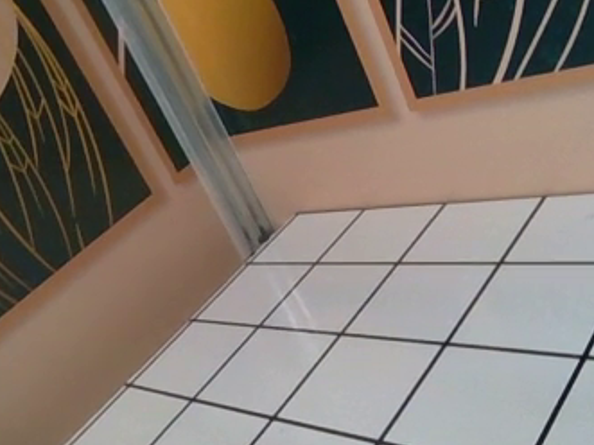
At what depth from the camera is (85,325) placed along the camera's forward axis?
28.76 inches

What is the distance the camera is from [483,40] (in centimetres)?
60.8

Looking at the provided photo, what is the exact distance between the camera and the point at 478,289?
0.573 meters

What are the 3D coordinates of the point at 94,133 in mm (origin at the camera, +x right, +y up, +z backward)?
(-219, 95, -759)

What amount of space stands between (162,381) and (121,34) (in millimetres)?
387

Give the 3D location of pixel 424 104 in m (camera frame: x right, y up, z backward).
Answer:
(0.115, 0.106, -0.676)

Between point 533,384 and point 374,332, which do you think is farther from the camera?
point 374,332

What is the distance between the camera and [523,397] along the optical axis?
452mm

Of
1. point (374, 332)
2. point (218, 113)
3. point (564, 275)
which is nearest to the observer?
point (564, 275)

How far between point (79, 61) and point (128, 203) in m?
0.158

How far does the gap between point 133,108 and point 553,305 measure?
19.53 inches

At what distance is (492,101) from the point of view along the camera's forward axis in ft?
2.084

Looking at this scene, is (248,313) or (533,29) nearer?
(533,29)

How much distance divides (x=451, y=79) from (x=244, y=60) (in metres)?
0.230

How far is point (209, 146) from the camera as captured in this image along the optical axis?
2.782 ft

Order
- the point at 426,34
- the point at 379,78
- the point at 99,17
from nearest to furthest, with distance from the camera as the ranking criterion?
1. the point at 426,34
2. the point at 379,78
3. the point at 99,17

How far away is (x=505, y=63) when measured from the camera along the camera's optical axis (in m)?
0.609

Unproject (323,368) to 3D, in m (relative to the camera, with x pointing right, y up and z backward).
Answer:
(0.021, -0.118, -0.566)

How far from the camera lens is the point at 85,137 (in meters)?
0.751

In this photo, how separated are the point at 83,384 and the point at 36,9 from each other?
38.9cm

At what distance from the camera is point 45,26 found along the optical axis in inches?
28.51

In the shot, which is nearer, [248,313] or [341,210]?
[248,313]

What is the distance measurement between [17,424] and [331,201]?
1.360ft
